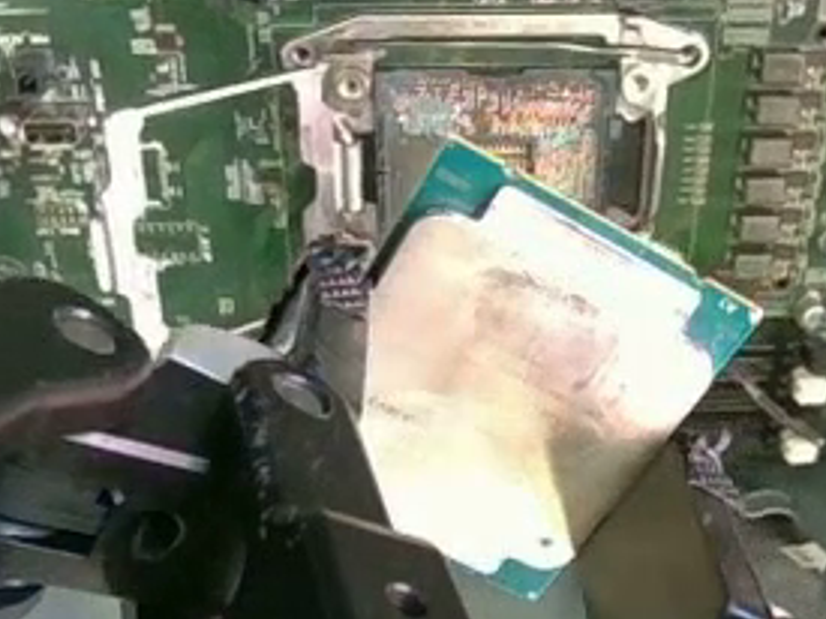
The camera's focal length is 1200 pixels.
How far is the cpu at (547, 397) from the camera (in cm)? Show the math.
Real span: about 4.1 cm
Edge pixels: (368, 294), (649, 456)
Apparent span = sqrt((649 - 368)^2 + (456 - 294)^2) = 324 px
Distance from the camera = focal length * real span / apparent span = 1200 * 4.1 / 324 = 15.2 cm
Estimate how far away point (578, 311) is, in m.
0.140
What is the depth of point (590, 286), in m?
0.139
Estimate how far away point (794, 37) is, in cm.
28.4
